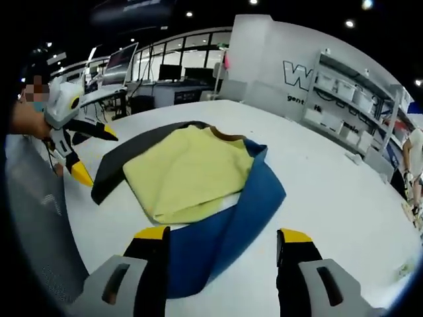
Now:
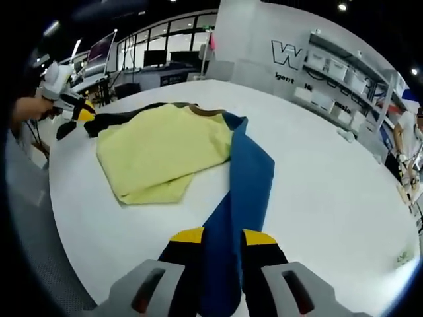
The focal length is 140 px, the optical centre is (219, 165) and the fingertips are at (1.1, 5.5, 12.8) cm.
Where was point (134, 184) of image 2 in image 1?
[167, 205]
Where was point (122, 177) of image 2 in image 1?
[155, 198]
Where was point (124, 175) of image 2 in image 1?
[157, 197]
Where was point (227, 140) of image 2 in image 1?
[247, 166]
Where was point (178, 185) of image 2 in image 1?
[210, 208]
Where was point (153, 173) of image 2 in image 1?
[185, 195]
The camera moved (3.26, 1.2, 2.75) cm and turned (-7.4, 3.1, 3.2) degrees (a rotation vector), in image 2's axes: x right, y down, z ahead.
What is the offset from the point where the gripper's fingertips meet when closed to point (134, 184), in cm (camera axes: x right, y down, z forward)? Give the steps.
In image 1: (167, 205)
Lens distortion: too large to triangulate
Depth ≈ 16.3 cm
Right of the camera ≈ -11.5 cm
Down from the camera ≈ 2.6 cm
From the fingertips = (right, down, depth) - fingertips = (-11.5, 2.6, 16.3) - (1.1, 5.5, 12.8) = (-12.6, -2.9, 3.5) cm
Would the fingertips close on that exact spot? no
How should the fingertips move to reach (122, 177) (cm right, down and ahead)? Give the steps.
In image 1: (155, 198)
Lens distortion: too large to triangulate
Depth ≈ 17.0 cm
Right of the camera ≈ -14.3 cm
Down from the camera ≈ 1.8 cm
From the fingertips = (right, down, depth) - fingertips = (-14.3, 1.8, 17.0) - (1.1, 5.5, 12.8) = (-15.4, -3.7, 4.2) cm
Would the fingertips close on that exact spot? no
